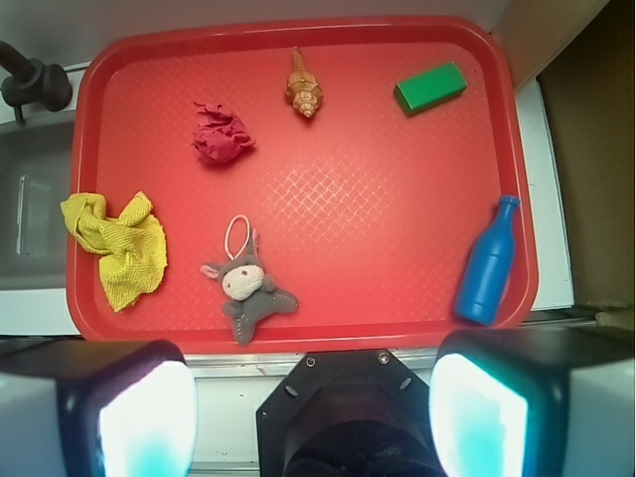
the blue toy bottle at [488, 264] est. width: 3.4 cm
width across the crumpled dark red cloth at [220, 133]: 4.8 cm
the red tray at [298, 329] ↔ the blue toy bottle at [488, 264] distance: 16.4 cm
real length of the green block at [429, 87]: 6.6 cm
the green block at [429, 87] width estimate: 3.2 cm
